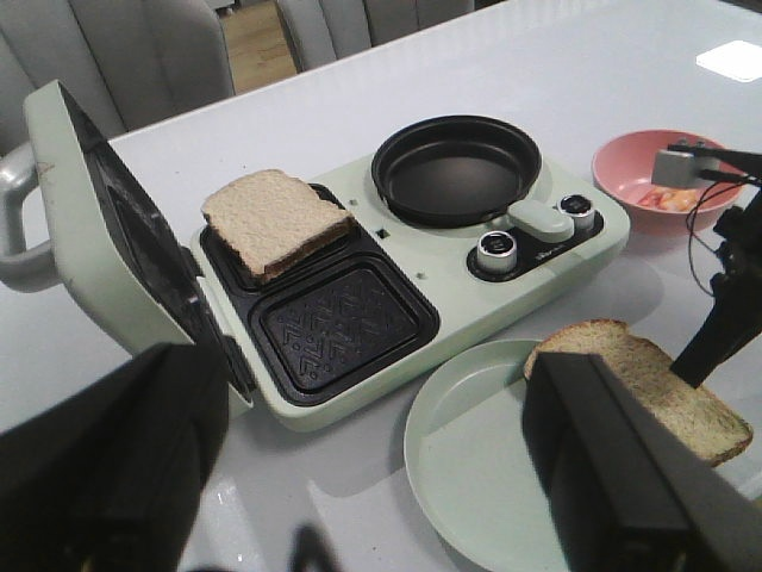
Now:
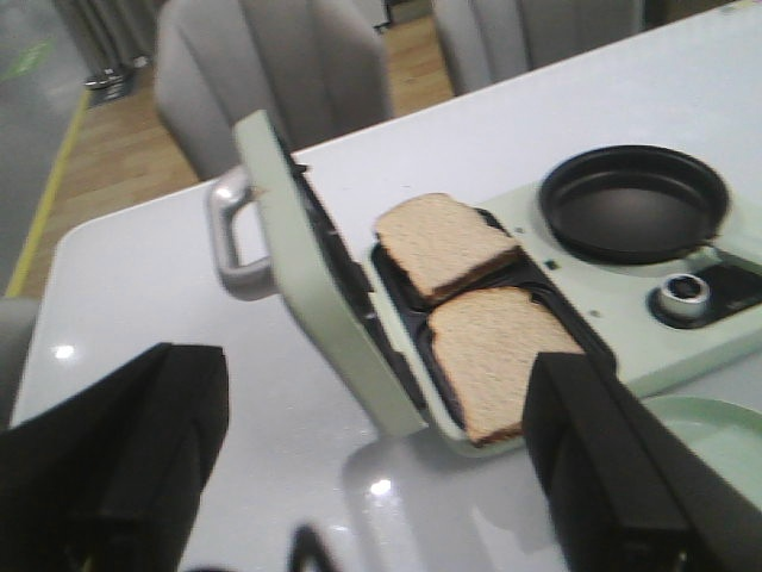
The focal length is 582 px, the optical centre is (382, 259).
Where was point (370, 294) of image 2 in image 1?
[199, 278]
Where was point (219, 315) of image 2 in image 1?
[36, 316]
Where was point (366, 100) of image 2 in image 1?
[205, 81]
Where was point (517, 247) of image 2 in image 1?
[349, 218]
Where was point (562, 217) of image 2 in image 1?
[394, 187]
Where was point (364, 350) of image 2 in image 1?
[168, 331]
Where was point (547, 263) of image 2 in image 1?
[378, 232]
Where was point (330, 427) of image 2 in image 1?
hidden
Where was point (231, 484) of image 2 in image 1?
hidden
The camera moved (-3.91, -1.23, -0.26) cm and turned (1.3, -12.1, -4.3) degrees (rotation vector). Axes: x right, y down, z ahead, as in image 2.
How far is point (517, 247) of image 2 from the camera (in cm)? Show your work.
Same point in image 1: (349, 218)
Lens distortion: small
Corrected for the turn = (349, 218) rotated by (-1.3, 12.1, 4.3) degrees = (475, 233)
Disparity in x = 475 - 517 = -42 px
Pixels from centre = 475 - 382 = 93 px
Depth = (focal length * move right - pixels from centre * move ahead) / disparity = (582 * (-3.91) - 93 * (-0.26)) / (-42) = (-2275.62 - (-24.18)) / (-42) = -2251.44 / (-42) = 53.6 cm
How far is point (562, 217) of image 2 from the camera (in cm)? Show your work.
Same point in image 1: (394, 187)
Lens distortion: small
Corrected for the turn = (394, 187) rotated by (-1.3, 12.1, 4.3) degrees = (524, 204)
Disparity in x = 524 - 562 = -38 px
Pixels from centre = 524 - 382 = 142 px
Depth = (focal length * move right - pixels from centre * move ahead) / disparity = (582 * (-3.91) - 142 * (-0.26)) / (-38) = (-2275.62 - (-36.92)) / (-38) = -2238.7 / (-38) = 58.9 cm
